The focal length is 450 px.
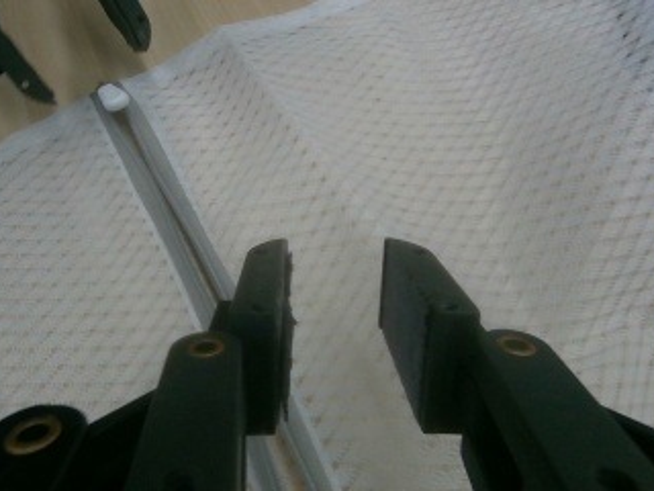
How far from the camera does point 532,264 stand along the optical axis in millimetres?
172

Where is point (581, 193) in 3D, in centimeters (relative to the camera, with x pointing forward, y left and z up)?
(17.7, -9.8, 2.0)

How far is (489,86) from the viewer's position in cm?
20.6

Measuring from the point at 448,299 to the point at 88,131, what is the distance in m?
0.184

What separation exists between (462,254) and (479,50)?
105mm

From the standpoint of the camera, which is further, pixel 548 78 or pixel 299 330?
pixel 548 78

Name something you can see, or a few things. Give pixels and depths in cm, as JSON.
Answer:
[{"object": "grey zipper", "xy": [170, 209], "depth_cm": 17.9}]

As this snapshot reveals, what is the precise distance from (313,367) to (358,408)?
0.067 ft

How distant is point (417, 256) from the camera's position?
0.310 ft

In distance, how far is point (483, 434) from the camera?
6.7 cm

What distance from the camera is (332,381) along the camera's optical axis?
0.155 m

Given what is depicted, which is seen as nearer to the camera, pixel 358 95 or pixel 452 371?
pixel 452 371

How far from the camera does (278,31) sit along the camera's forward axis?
0.722 feet

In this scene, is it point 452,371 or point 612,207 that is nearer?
point 452,371

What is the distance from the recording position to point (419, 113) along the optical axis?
0.200m

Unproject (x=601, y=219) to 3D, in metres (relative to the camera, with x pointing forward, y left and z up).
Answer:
(0.172, -0.102, 0.010)

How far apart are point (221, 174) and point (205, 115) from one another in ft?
0.110

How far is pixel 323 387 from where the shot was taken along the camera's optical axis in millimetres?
154
